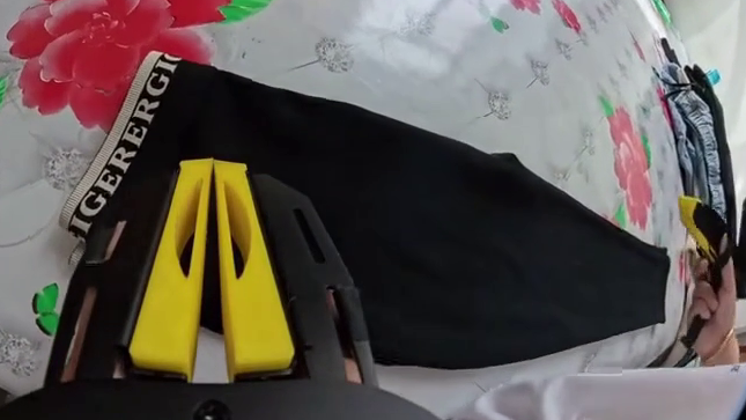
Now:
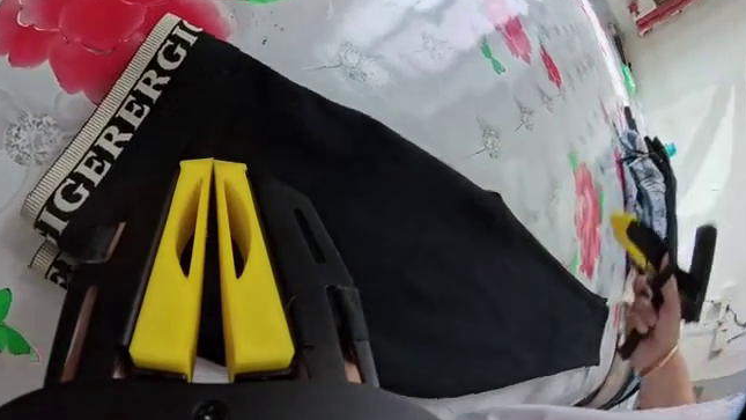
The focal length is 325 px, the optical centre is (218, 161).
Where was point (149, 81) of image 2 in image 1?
[143, 108]
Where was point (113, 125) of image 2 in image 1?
[121, 146]
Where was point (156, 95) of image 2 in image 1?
[150, 118]
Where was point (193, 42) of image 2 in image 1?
[174, 70]
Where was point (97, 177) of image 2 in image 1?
[112, 188]
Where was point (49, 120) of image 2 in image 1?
[75, 152]
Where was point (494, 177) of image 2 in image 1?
[506, 139]
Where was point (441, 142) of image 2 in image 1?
[437, 114]
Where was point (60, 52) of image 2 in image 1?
[77, 97]
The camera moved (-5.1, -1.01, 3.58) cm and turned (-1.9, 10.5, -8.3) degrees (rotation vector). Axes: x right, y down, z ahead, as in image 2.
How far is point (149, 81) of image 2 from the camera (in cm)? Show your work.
In image 1: (143, 108)
Lens distortion: small
With the camera's turn undone = (143, 108) rotated by (1.9, -10.5, 8.3) degrees = (86, 78)
Disparity in x = 86 − 149 = -63 px
Pixels from centre = 86 − 218 = -132 px
Depth = (focal length × move right − pixels from centre × move ahead) / disparity = (325 × (-5.1) − (-132) × 3.58) / (-63) = (-1657.5 − (-472.56)) / (-63) = -1184.94 / (-63) = 18.8 cm
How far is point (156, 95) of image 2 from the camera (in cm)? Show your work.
In image 1: (150, 118)
Lens distortion: small
With the camera's turn undone = (150, 118) rotated by (1.9, -10.5, 8.3) degrees = (93, 90)
Disparity in x = 93 − 156 = -63 px
Pixels from centre = 93 − 218 = -125 px
Depth = (focal length × move right − pixels from centre × move ahead) / disparity = (325 × (-5.1) − (-125) × 3.58) / (-63) = (-1657.5 − (-447.5)) / (-63) = -1210 / (-63) = 19.2 cm
